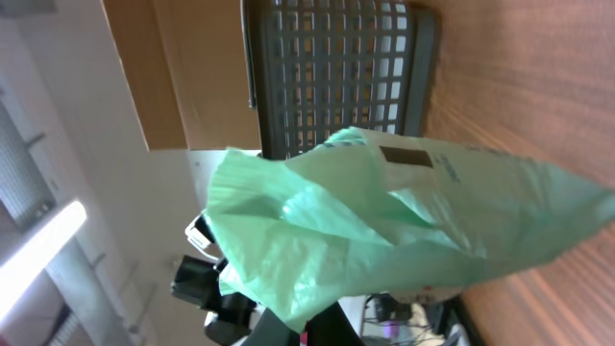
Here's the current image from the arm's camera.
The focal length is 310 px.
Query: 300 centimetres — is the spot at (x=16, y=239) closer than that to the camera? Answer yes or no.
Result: yes
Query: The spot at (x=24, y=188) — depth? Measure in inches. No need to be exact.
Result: I'd estimate 83 inches.
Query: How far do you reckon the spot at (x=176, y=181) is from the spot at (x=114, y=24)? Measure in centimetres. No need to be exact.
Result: Roughly 219 centimetres.
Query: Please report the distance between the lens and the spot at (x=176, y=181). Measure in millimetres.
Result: Its depth is about 2945 millimetres.
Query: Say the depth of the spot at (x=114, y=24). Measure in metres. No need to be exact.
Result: 0.92 metres from the camera.
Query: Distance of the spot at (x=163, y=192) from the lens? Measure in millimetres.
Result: The camera is 2972 millimetres from the spot at (x=163, y=192).
